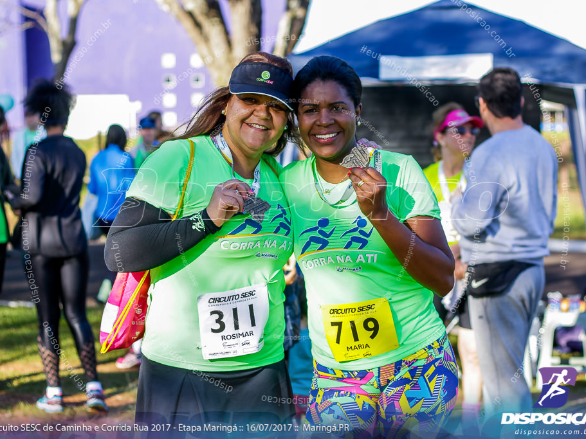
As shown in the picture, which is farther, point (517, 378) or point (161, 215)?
point (517, 378)

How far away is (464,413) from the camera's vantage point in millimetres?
2249

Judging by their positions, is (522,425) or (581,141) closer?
(522,425)

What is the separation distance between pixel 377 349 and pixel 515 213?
5.59 ft

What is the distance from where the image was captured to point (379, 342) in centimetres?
200

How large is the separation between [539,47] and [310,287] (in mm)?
4585

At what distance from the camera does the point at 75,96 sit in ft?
15.1

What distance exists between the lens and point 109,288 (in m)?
6.06

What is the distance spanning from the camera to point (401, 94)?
27.7ft

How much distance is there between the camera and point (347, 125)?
6.62 ft

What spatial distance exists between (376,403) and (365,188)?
2.25 feet

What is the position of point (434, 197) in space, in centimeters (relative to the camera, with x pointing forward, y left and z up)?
(204, -46, 7)

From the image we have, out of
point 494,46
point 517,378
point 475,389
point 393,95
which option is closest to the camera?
point 517,378

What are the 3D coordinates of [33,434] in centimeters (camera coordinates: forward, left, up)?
(281, 116, -96)

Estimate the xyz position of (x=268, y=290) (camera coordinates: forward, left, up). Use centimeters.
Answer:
(207, 8, -23)

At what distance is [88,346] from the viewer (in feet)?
13.7

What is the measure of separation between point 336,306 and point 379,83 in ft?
13.8

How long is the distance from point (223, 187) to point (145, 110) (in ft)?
16.3

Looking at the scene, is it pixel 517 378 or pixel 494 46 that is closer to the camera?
pixel 517 378

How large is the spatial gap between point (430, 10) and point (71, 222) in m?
4.35

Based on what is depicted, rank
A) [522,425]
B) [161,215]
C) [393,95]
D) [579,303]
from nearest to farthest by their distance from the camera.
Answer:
1. [161,215]
2. [522,425]
3. [579,303]
4. [393,95]

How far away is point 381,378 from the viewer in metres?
1.97

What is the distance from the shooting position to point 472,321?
3523mm
